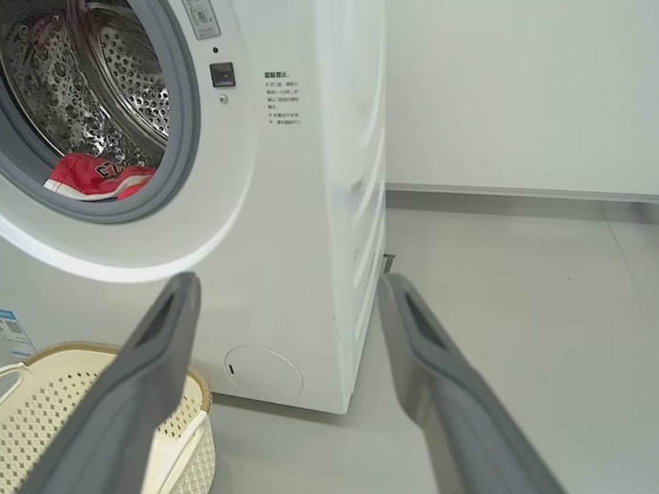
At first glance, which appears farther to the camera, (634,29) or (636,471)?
(634,29)

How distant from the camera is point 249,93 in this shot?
420 mm

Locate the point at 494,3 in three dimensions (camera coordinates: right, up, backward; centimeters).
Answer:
(28.7, 43.1, -87.8)

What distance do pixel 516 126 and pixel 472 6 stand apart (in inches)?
9.82

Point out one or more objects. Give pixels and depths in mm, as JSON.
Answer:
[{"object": "white partition panel", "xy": [568, 51], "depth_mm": 898}]

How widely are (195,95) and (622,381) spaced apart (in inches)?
27.78

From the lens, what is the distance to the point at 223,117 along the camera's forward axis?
442 mm

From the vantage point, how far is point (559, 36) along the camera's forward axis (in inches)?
34.92

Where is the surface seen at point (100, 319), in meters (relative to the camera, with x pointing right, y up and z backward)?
(-0.327, -0.102, -0.613)

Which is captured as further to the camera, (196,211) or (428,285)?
(428,285)

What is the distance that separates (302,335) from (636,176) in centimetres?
82.8

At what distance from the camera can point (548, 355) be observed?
75.4cm

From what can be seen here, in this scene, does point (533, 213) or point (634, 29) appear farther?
point (533, 213)

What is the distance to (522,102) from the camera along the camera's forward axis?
966mm

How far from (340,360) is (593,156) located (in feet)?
2.431

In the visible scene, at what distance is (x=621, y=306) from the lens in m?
0.851

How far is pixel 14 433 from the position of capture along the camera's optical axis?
20.73 inches

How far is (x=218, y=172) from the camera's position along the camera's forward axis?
0.474m
